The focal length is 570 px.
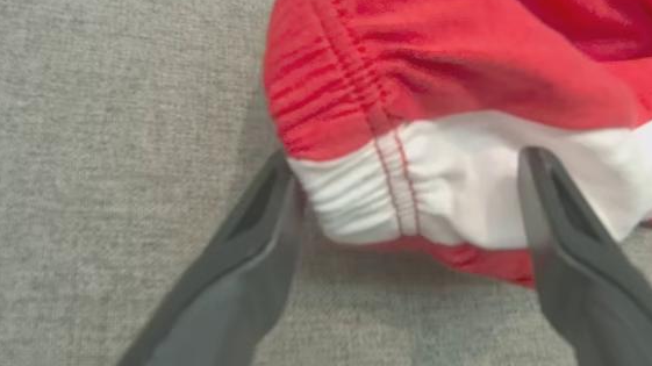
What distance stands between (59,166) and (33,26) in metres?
0.039

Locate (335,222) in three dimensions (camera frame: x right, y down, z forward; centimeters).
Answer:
(0.2, 0.7, 10.4)

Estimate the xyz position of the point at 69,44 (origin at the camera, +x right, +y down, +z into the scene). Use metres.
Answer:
(-0.059, -0.032, 0.136)

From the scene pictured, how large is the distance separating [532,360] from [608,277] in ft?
0.203

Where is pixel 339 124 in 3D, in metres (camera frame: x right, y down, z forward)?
(0.003, -0.011, 0.102)

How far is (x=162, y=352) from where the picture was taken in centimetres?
7.1

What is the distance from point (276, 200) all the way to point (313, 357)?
39 millimetres

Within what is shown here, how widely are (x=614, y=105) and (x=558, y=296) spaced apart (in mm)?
51

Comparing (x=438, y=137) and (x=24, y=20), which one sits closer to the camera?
(x=438, y=137)

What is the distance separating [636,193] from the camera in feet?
0.381

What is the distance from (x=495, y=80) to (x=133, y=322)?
0.266 feet

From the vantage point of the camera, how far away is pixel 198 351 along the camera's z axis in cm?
7.3

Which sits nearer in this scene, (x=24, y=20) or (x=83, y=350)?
(x=83, y=350)

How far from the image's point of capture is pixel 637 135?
5.07 inches

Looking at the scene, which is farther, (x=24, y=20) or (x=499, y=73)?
(x=24, y=20)

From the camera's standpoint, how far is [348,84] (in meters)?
0.103

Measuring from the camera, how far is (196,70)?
142 millimetres

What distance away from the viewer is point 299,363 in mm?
115

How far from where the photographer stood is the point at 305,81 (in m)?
0.106

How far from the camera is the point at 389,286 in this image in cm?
12.7
